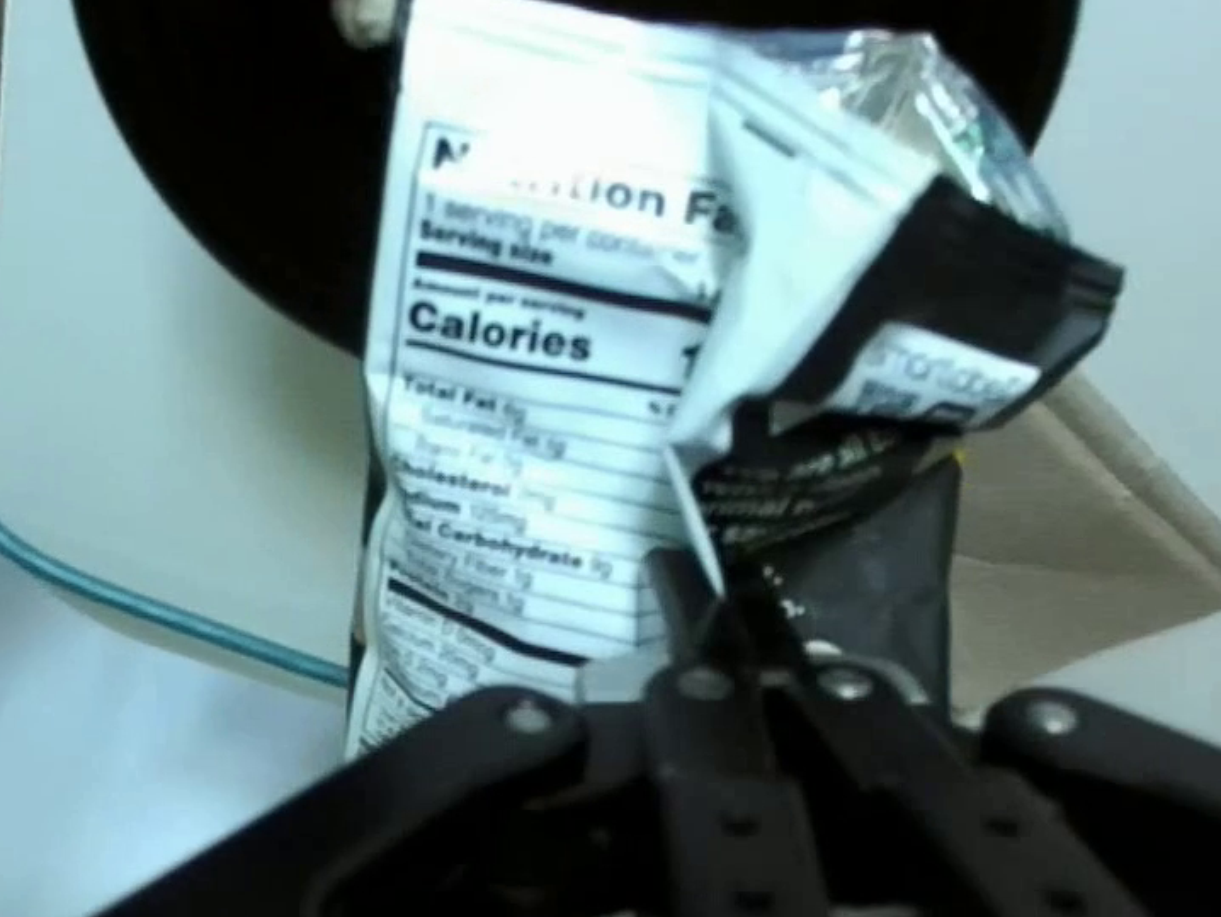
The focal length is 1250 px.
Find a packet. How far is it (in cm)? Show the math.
Location: (686, 346)
Edge pixels: (364, 361), (955, 432)
Size in pixels = √((955 - 364)² + (432 - 361)²) = 595 px
Physical size ≈ 7.3 cm
Distance from the camera = focal length · physical size / size in pixels = 1250 · 7.3 / 595 = 15.3 cm
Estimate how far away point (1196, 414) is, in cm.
33.7
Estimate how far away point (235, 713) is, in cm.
113.3
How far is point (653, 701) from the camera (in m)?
0.124
